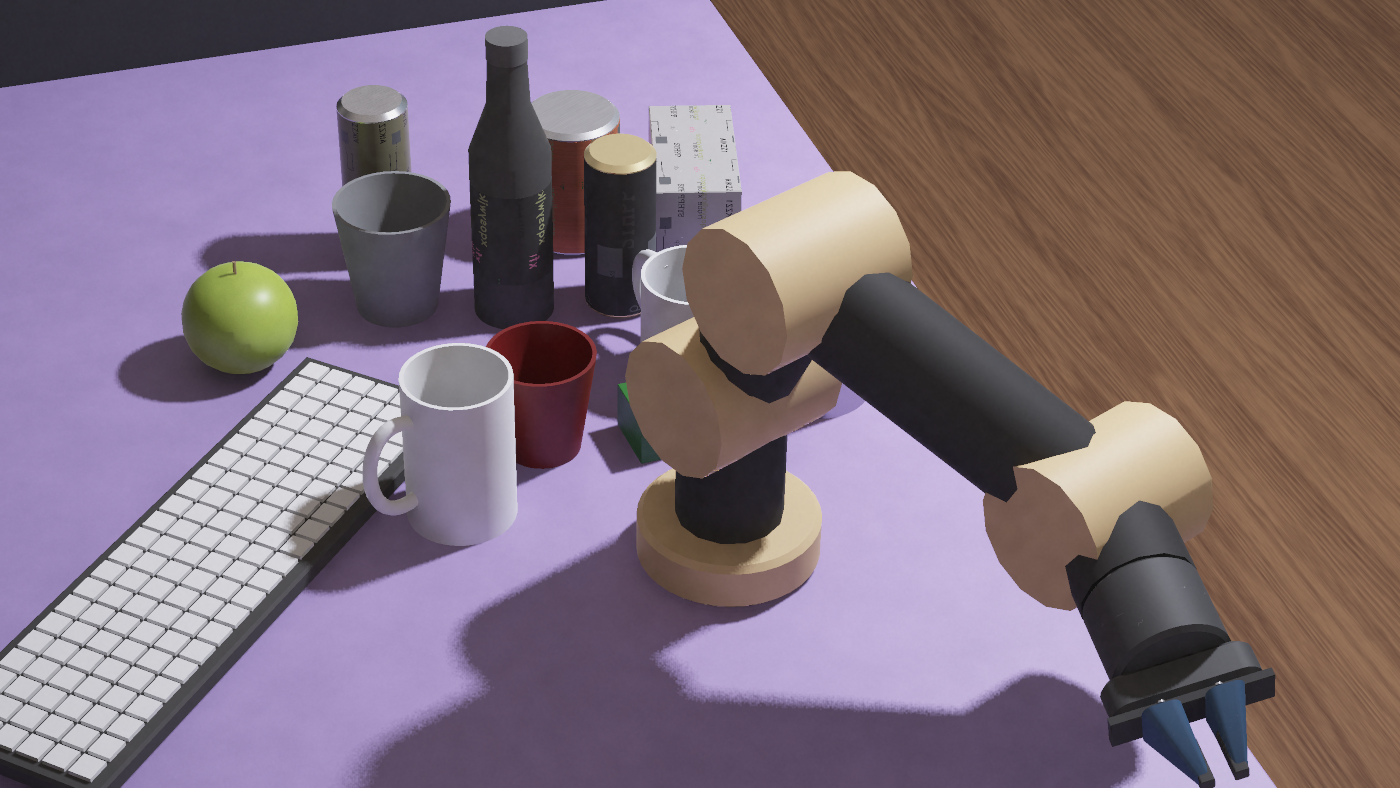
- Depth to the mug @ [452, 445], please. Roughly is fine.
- ~1.7 meters
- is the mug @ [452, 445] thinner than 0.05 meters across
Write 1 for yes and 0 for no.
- 0
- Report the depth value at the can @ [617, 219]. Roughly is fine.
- ~1.9 meters
